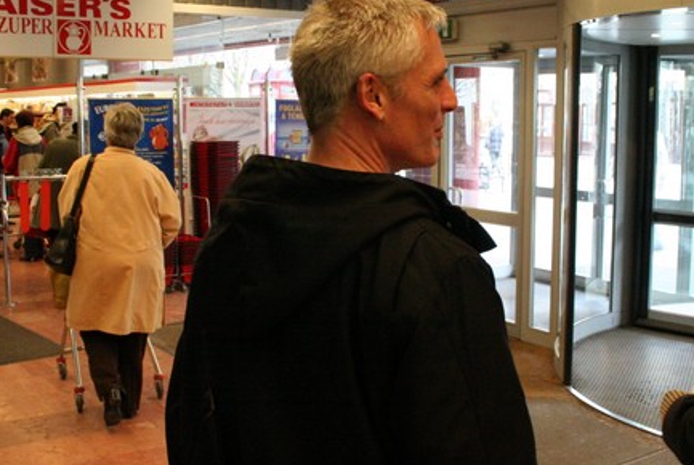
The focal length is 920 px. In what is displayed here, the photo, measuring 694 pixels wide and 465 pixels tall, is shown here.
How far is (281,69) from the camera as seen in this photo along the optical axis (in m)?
16.4

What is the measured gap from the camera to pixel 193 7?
360 inches

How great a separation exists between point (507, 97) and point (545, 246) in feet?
3.76

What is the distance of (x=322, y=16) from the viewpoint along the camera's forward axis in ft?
4.02

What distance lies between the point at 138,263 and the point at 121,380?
2.27ft

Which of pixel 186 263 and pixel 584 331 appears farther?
pixel 186 263

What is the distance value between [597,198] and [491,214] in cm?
82

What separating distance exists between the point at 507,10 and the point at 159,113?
3.44m

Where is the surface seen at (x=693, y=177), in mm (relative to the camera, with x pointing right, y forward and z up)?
(2568, 6796, 410)

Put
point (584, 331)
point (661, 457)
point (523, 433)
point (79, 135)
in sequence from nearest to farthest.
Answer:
1. point (523, 433)
2. point (661, 457)
3. point (584, 331)
4. point (79, 135)

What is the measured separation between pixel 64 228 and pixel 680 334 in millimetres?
4612

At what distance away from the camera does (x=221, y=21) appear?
52.7 ft

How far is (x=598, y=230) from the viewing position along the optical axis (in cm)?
664

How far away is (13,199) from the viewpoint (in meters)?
12.5

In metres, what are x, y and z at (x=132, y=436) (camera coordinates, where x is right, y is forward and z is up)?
(-1.09, 4.72, -1.04)

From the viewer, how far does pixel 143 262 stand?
4695 millimetres

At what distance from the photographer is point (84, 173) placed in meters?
4.64

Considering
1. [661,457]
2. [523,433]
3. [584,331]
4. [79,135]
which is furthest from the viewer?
[79,135]

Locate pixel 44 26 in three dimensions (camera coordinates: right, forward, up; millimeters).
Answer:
(-2291, 6984, 1559)

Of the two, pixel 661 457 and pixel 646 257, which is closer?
pixel 661 457

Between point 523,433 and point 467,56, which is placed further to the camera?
point 467,56

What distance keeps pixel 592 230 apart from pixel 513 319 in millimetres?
948

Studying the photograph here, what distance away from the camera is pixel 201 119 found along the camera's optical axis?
8620 millimetres
